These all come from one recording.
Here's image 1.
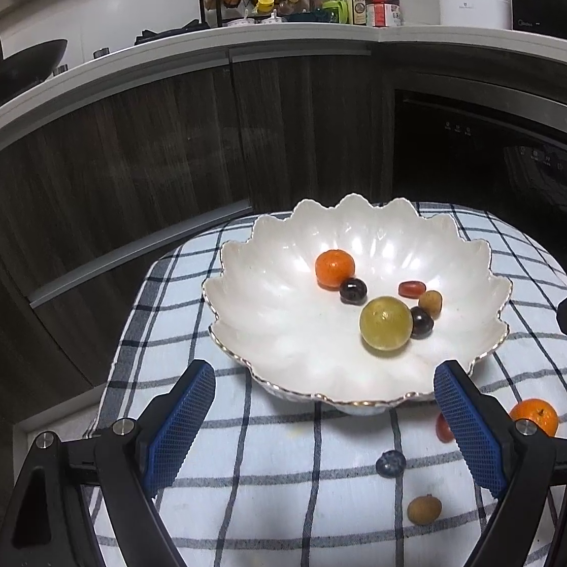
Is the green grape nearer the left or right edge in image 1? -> right
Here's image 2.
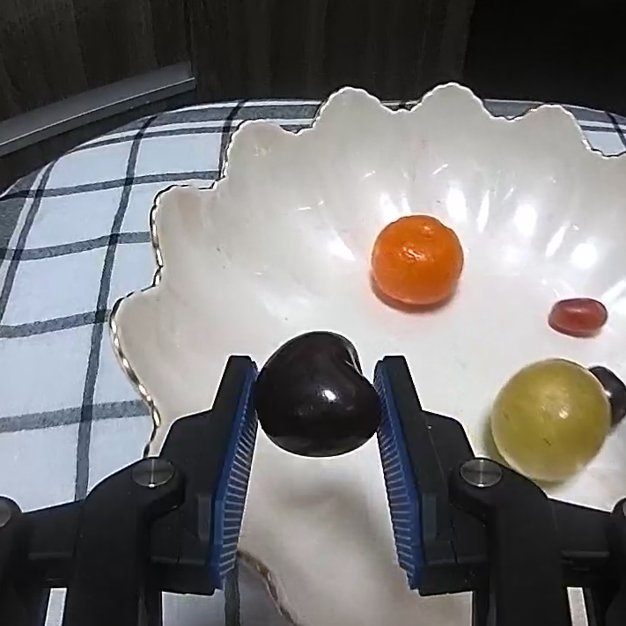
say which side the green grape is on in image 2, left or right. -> right
